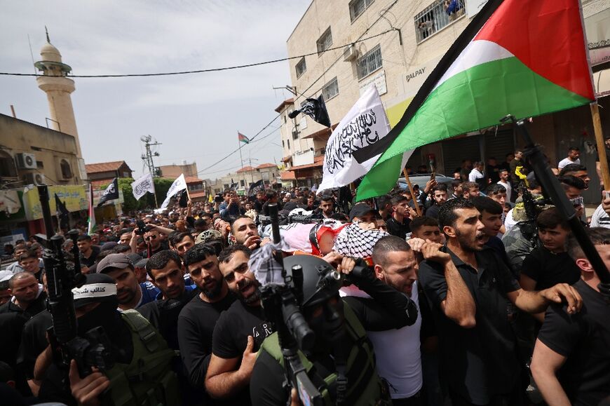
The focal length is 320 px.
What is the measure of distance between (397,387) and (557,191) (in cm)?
154

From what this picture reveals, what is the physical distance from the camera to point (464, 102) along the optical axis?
278 centimetres

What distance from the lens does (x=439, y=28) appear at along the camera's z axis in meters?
11.6

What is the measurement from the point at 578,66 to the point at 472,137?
425 inches

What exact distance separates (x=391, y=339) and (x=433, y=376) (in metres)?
0.80

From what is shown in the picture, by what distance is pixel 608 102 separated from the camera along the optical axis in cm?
767

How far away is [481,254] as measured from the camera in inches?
94.6

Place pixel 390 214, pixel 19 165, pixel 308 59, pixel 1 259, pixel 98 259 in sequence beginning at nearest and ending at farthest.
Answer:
1. pixel 98 259
2. pixel 390 214
3. pixel 1 259
4. pixel 19 165
5. pixel 308 59

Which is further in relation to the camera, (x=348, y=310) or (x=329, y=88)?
(x=329, y=88)

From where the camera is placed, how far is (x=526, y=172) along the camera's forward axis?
21.6ft

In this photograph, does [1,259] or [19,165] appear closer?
[1,259]

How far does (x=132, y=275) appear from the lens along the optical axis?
10.1 ft

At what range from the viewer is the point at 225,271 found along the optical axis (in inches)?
95.0

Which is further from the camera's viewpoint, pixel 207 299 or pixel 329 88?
pixel 329 88

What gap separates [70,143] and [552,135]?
32.3 metres

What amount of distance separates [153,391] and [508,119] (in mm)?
2641

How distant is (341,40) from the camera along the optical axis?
18469mm

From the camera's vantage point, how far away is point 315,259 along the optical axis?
164cm

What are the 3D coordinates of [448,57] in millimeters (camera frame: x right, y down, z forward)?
(1308, -1324, 2941)

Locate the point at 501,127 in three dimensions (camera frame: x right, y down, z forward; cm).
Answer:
(644, -248, 1055)

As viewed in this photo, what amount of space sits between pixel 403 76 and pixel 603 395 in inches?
531

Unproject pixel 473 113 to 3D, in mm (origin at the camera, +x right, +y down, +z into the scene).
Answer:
(1447, -764, 2768)

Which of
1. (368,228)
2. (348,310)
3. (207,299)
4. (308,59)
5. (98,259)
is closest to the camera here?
(348,310)
